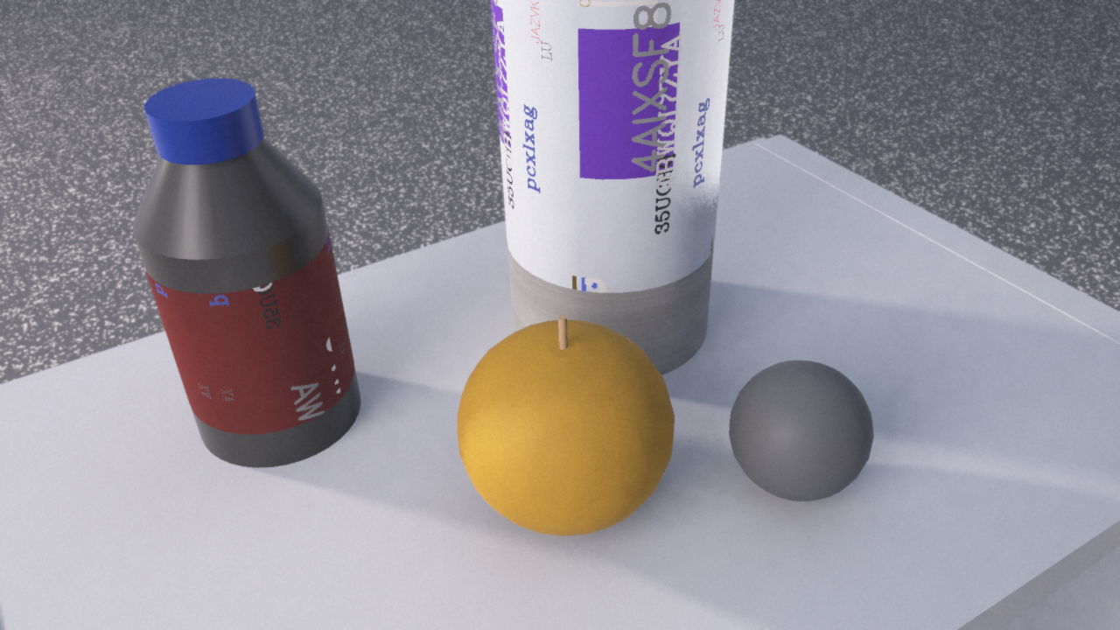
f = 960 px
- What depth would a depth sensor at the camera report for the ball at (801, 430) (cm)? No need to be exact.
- Estimated at 27 centimetres.
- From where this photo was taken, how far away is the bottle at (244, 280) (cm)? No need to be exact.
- 28 centimetres.
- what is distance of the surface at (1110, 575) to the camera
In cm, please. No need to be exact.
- Close to 40 centimetres.
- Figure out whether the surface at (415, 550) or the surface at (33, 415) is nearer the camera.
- Closer: the surface at (415, 550)
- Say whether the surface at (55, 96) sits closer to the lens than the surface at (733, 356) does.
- No.
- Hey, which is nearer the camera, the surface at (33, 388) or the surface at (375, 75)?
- the surface at (33, 388)
